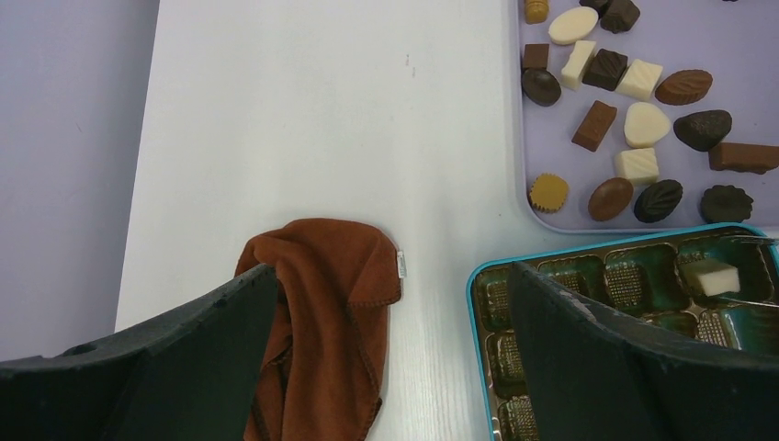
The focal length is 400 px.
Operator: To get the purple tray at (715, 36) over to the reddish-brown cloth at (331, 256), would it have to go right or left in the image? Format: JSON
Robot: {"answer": "left"}
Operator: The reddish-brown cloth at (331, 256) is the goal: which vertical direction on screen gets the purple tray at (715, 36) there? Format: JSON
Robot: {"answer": "down"}
